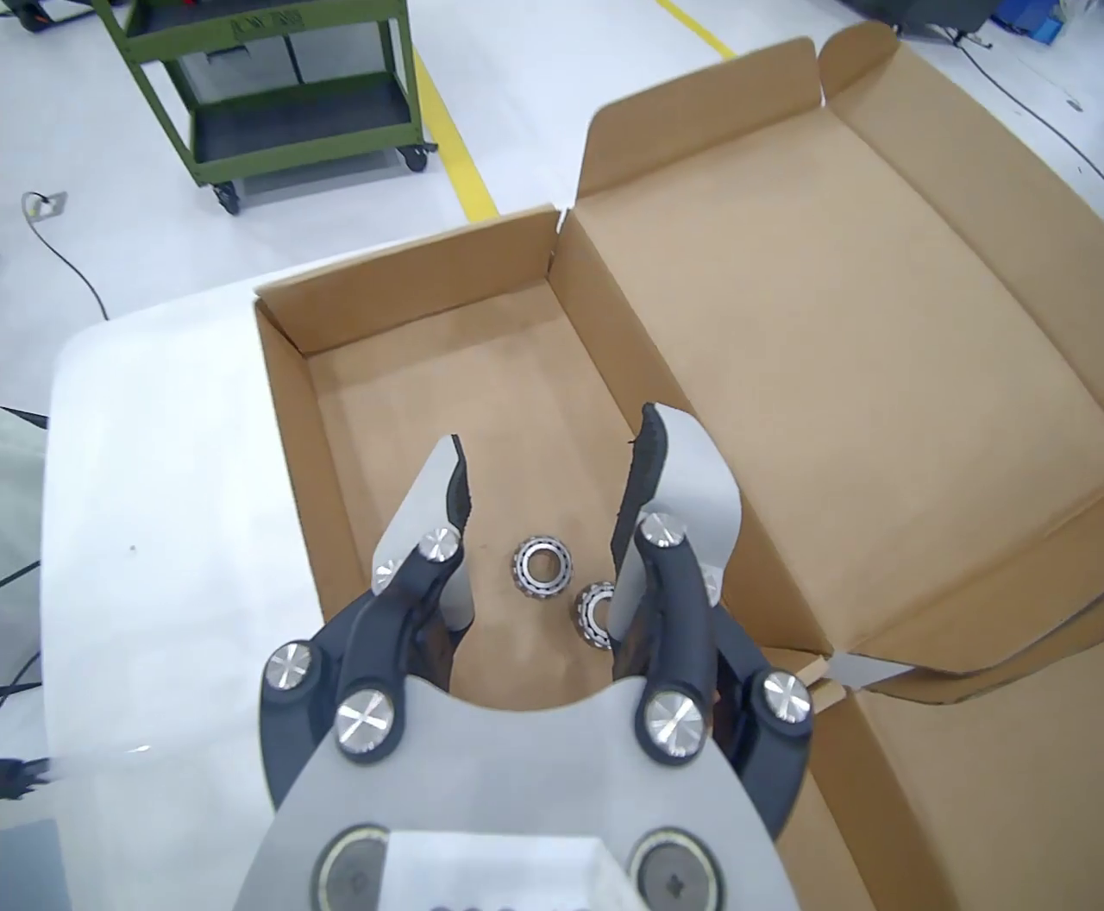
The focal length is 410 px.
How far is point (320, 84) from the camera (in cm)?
119.2
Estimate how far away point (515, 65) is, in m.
1.551
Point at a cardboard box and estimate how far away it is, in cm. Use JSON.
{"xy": [811, 276], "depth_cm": 23.7}
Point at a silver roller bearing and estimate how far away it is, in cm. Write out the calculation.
Location: (542, 561)
Endpoints: (542, 536), (542, 599)
Span in pixels = 599 - 536 = 63 px
Actual span ≈ 3.6 cm
Distance = focal length · actual span / span in pixels = 410 · 3.6 / 63 = 23.4 cm
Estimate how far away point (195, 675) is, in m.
0.228
